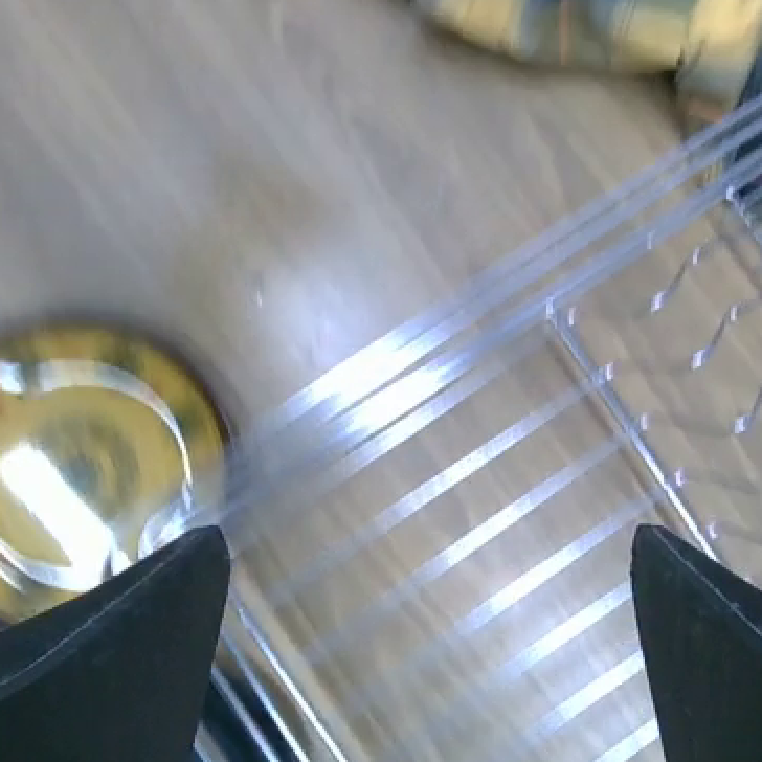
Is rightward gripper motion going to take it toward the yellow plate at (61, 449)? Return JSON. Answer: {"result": false}
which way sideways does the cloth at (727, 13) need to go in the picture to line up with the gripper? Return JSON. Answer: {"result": "left"}
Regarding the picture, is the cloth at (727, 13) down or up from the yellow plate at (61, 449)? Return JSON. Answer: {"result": "up"}
